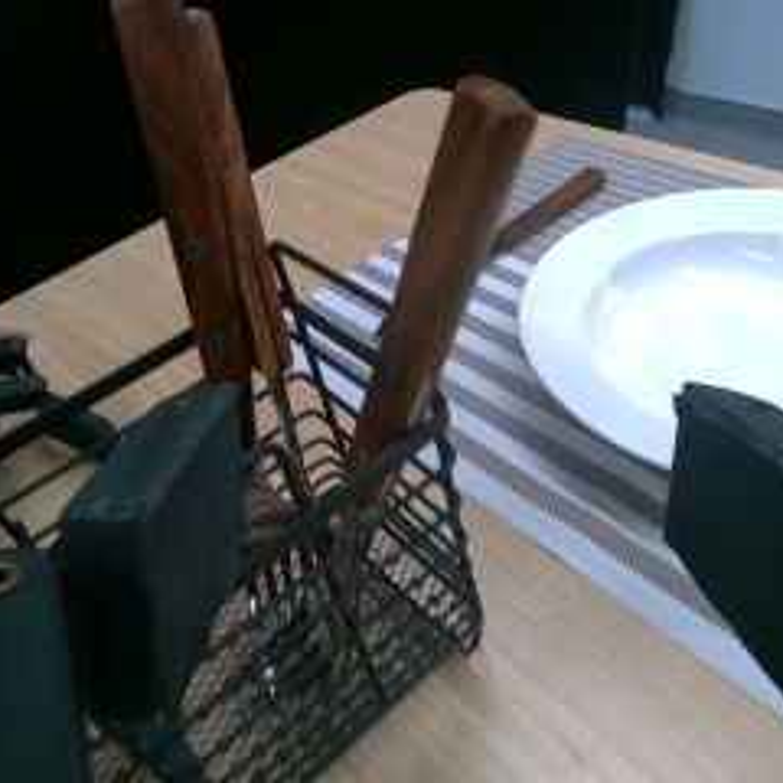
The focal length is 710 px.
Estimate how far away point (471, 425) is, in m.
0.334
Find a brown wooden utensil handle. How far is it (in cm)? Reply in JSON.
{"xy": [487, 128], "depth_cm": 11.6}
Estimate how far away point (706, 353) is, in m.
0.336
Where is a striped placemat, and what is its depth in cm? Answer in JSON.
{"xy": [569, 491], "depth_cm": 29.8}
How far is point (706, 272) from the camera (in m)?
0.370
